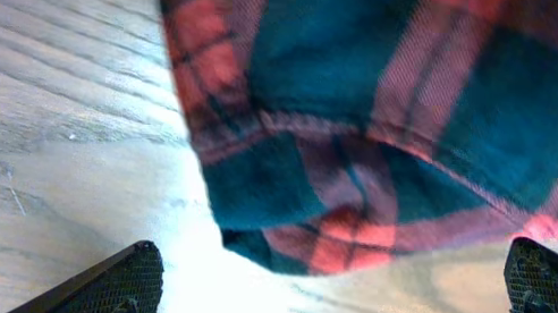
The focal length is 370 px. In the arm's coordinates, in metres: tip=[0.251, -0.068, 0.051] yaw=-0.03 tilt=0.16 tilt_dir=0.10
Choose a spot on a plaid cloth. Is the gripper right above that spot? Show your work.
Plaid cloth: at (430, 69)
Going straight down, the gripper lands at: (306, 181)
Error right in the picture ≈ 0.044 m
Error up in the picture ≈ 0.036 m
Picture right, in the arm's axes = (cos(yaw), sin(yaw)) = (cos(-0.03), sin(-0.03)) = (1.000, -0.030)
Picture up, in the arm's axes = (-sin(yaw), cos(yaw)) = (0.030, 1.000)
Move = error right × picture right + error up × picture up = 0.044 × (1.000, -0.030) + 0.036 × (0.030, 1.000) = (0.045, 0.035) m
Target = tip + move = (0.251, -0.068) + (0.045, 0.035) = (0.296, -0.033) m
Length of the move = √(0.045² + 0.035²) = 0.057 m
Lined up (within 0.02 m)? 0.057 ≥ 0.02, so no
